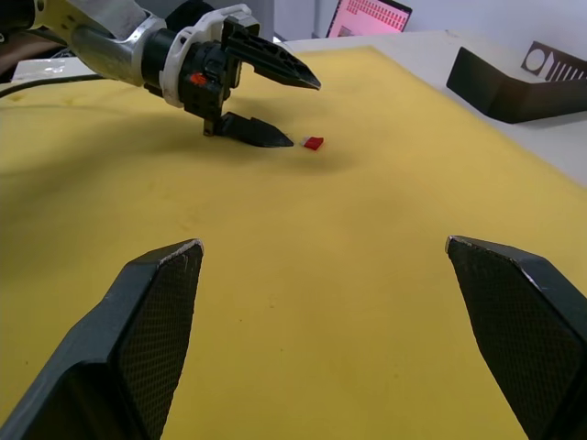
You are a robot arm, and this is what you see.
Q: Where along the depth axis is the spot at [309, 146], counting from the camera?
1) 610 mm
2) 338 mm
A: 2) 338 mm
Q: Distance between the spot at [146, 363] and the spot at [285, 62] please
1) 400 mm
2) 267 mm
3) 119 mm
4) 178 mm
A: 2) 267 mm
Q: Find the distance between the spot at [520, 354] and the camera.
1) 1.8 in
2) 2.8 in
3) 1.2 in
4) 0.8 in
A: 2) 2.8 in
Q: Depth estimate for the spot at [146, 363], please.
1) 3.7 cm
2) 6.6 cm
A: 2) 6.6 cm
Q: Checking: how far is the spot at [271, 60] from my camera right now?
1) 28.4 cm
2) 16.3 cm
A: 1) 28.4 cm
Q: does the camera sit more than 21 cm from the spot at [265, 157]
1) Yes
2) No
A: 1) Yes
